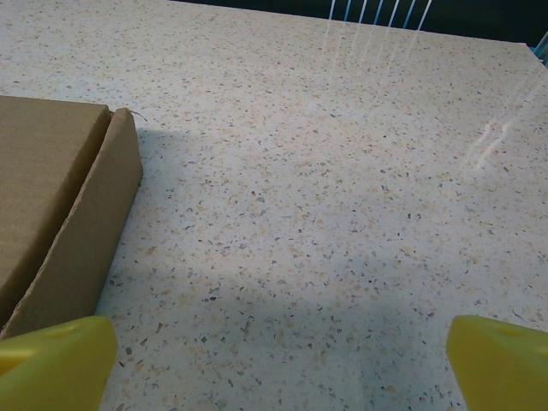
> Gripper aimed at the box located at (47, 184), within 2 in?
Nope
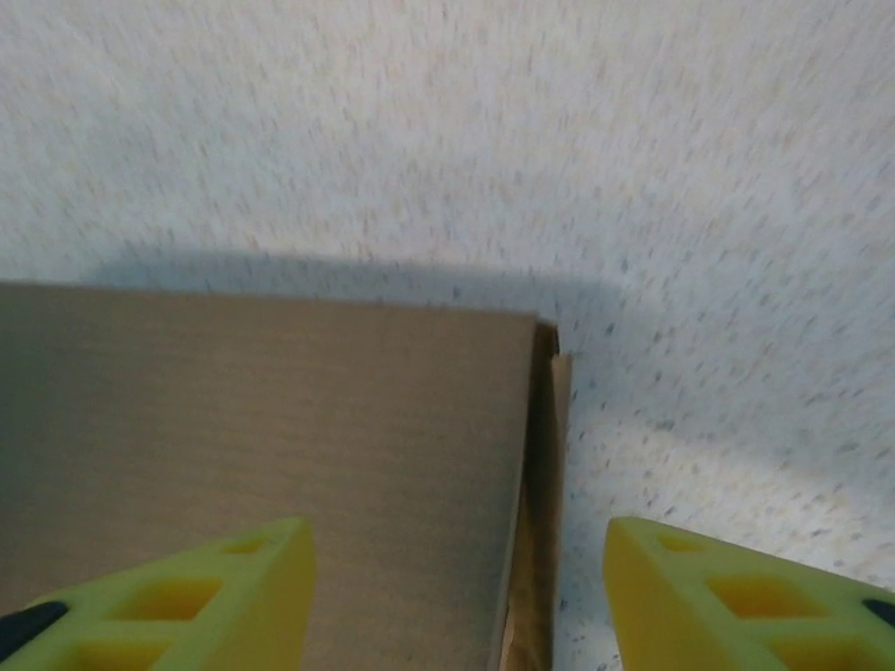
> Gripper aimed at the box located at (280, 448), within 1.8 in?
Nope
